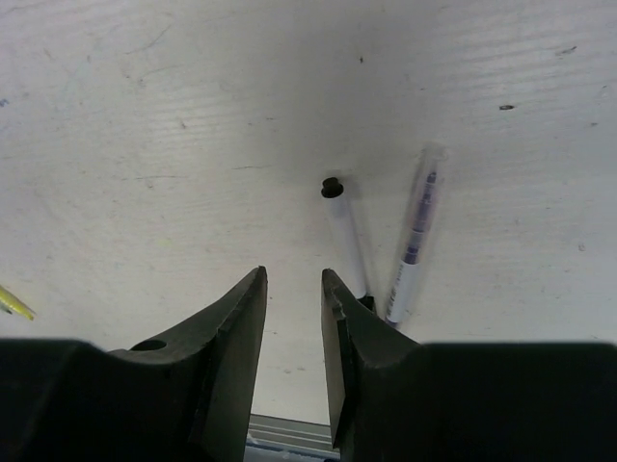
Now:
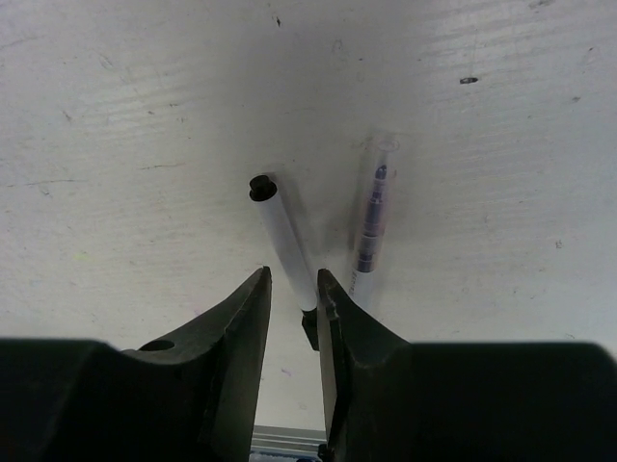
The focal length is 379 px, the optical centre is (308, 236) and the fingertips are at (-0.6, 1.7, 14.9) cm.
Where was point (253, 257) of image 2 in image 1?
[314, 249]
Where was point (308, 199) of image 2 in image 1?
[368, 199]
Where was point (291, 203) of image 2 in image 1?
[354, 202]
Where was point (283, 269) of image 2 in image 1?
[340, 259]
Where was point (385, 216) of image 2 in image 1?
[431, 215]
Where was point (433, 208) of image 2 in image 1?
[472, 210]
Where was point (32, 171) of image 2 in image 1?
[143, 168]
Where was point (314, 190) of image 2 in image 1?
[375, 191]
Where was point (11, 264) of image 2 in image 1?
[104, 247]
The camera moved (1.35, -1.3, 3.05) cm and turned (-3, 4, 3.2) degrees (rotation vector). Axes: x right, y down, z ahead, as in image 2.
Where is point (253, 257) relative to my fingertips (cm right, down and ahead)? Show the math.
Match in image 1: (314, 249)
Lens distortion: small
Corrected for the turn = (314, 249) rotated by (3, -4, -3.2) degrees = (288, 230)
Disparity in x = 288 - 253 = 35 px
Pixels from centre = 288 - 308 = -20 px
Depth = (focal length * move right - pixels from centre * move ahead) / disparity = (379 * 1.35 - (-20) * 3.05) / 35 = (511.65 - (-61)) / 35 = 572.65 / 35 = 16.4 cm
Right of the camera = (x - centre x) * depth / focal length = (253 - 308) * 16.4 / 379 = -2.4 cm
Down from the camera = (y - centre y) * depth / focal length = (257 - 236) * 16.4 / 379 = 0.9 cm
Offset = (right, down, depth) - fingertips = (-2.4, 0.9, 16.4) - (-0.6, 1.7, 14.9) = (-1.8, -0.8, 1.5) cm
Would the fingertips close on that exact spot? maybe
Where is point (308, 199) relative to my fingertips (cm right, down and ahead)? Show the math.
Match in image 1: (368, 199)
Lens distortion: small
Corrected for the turn = (368, 199) rotated by (3, -4, -3.2) degrees = (339, 177)
Disparity in x = 339 - 308 = 31 px
Pixels from centre = 339 - 308 = 31 px
Depth = (focal length * move right - pixels from centre * move ahead) / disparity = (379 * 1.35 - 31 * 3.05) / 31 = (511.65 - 94.55) / 31 = 417.1 / 31 = 13.5 cm
Right of the camera = (x - centre x) * depth / focal length = (308 - 308) * 13.5 / 379 = 0.0 cm
Down from the camera = (y - centre y) * depth / focal length = (199 - 236) * 13.5 / 379 = -1.3 cm
Offset = (right, down, depth) - fingertips = (0.0, -1.3, 13.5) - (-0.6, 1.7, 14.9) = (0.6, -3.0, -1.4) cm
Would the fingertips close on that exact spot? no
